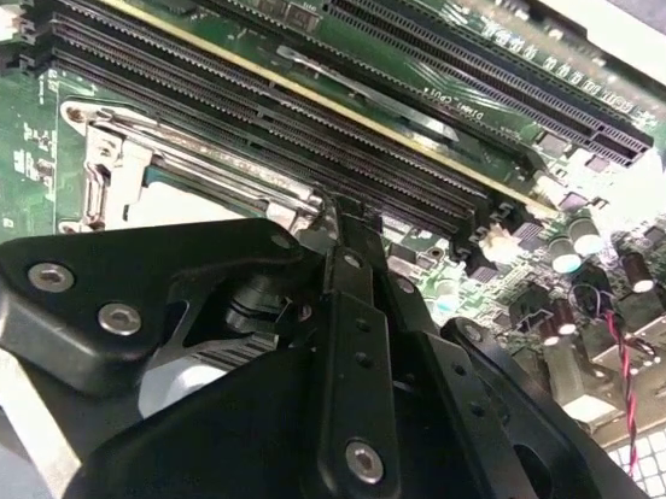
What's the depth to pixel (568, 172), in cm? 14.2
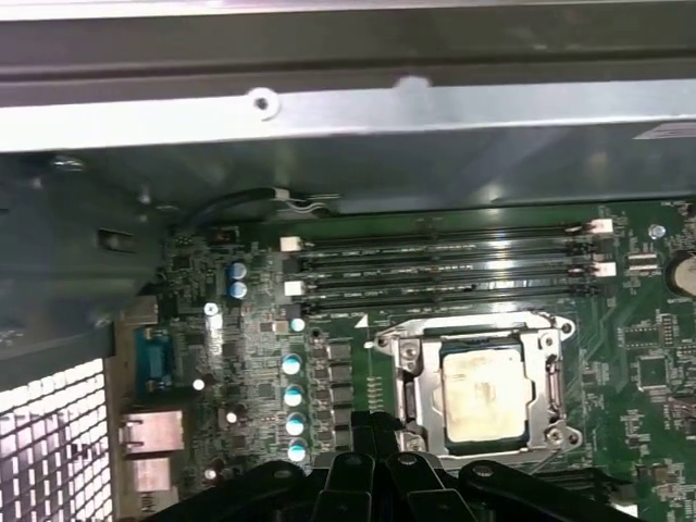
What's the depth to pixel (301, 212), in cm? 19.9
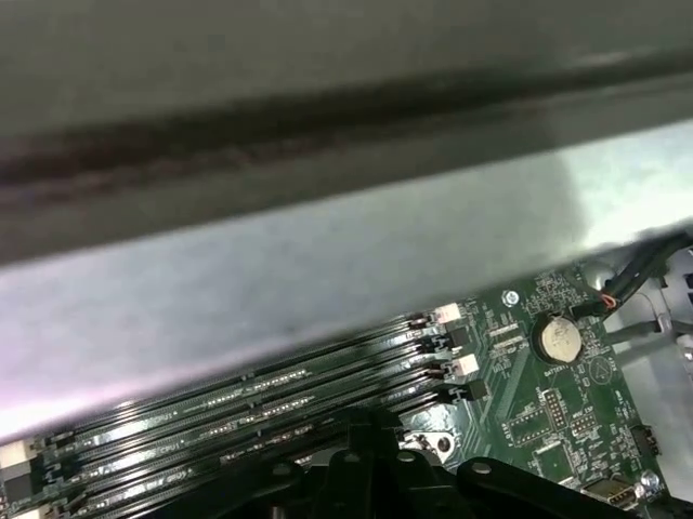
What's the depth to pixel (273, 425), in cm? 15.7
